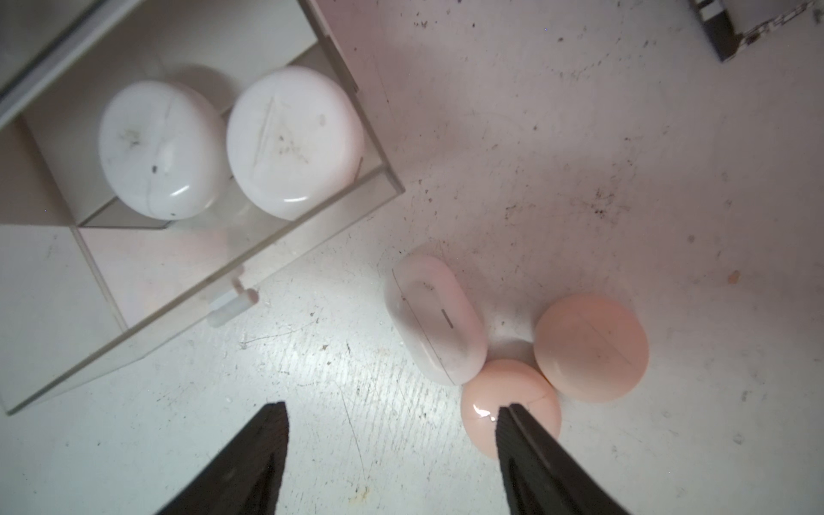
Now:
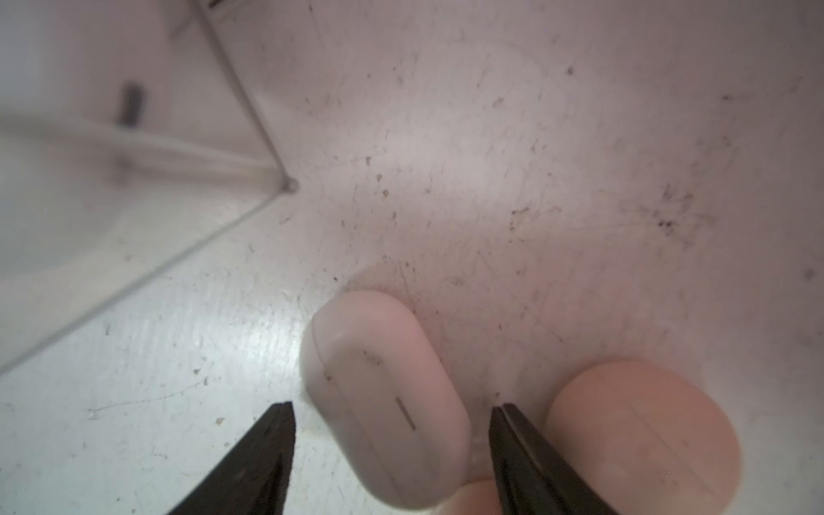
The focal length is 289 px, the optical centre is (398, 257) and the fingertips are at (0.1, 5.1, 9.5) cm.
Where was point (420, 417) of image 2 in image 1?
[455, 321]
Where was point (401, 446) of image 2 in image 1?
[444, 337]
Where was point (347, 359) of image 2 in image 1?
[414, 287]
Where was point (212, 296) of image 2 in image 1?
[324, 266]
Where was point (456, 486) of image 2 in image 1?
[478, 366]
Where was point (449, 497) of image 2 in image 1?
[473, 377]
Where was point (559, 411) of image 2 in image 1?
[540, 327]
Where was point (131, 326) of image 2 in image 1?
[273, 286]
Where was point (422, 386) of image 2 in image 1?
[456, 304]
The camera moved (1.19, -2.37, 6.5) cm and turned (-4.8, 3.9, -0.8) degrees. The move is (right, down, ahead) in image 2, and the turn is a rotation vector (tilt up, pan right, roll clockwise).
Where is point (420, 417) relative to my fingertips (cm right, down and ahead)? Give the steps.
In image 1: (455, 321)
Lens distortion: small
Without the rotation = (455, 321) rotated by (4.8, -3.9, 0.8) degrees = (433, 296)
Shift in y = 296 − 417 = -121 px
Pixels from centre = 296 − 257 = 39 px
Depth = (focal length × move down − pixels from centre × move ahead) / shift = (289 × (-2.37) − 39 × 6.5) / (-121) = (-684.93 − 253.5) / (-121) = -938.43 / (-121) = 7.8 cm
Right of the camera ≈ 0.6 cm
Down from the camera ≈ 4.0 cm
From the fingertips = (right, down, depth) − fingertips = (0.6, 4.0, 7.8) − (0.1, 5.1, 9.5) = (0.5, -1.1, -1.7) cm
If I closed now, would that point be between the fingertips? maybe
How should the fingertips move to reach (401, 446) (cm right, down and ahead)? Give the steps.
In image 1: (444, 337)
Lens distortion: small
Without the rotation = (444, 337) rotated by (4.8, -3.9, 0.8) degrees = (422, 311)
Shift in y = 311 − 446 = -135 px
Pixels from centre = 311 − 257 = 54 px
Depth = (focal length × move down − pixels from centre × move ahead) / shift = (289 × (-2.37) − 54 × 6.5) / (-135) = (-684.93 − 351) / (-135) = -1035.93 / (-135) = 7.7 cm
Right of the camera ≈ 0.1 cm
Down from the camera ≈ 4.7 cm
From the fingertips = (right, down, depth) − fingertips = (0.1, 4.7, 7.7) − (0.1, 5.1, 9.5) = (0.0, -0.4, -1.8) cm
If I closed now, would that point be between the fingertips? maybe
